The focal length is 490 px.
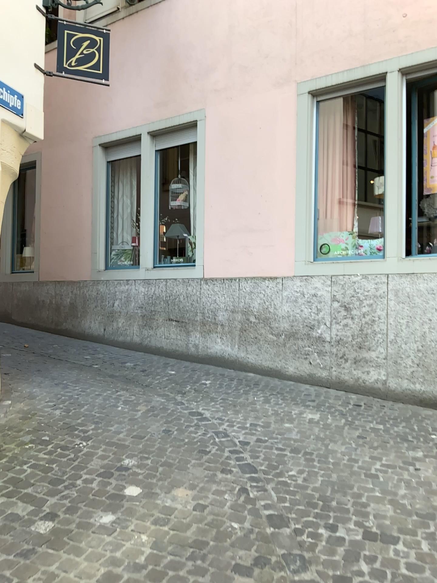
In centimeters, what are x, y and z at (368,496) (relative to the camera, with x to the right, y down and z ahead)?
(87, 120, 284)

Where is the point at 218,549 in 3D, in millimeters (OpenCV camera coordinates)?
(-4, 1224, 2307)

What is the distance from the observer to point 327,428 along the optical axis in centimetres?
403

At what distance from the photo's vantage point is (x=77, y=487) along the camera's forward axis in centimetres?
283

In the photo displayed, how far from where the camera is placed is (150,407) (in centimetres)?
434

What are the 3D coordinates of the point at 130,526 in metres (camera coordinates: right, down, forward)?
(-0.45, 1.18, 2.45)

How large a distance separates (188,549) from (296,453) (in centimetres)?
138

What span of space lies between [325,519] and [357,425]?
163cm

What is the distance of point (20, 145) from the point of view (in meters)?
4.34

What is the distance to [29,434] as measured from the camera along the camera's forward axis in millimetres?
3580

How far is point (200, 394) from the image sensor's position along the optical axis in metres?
4.88

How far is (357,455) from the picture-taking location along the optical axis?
11.3ft

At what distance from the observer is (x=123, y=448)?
342 centimetres

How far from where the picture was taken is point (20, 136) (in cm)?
434

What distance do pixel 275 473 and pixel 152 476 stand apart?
0.78m
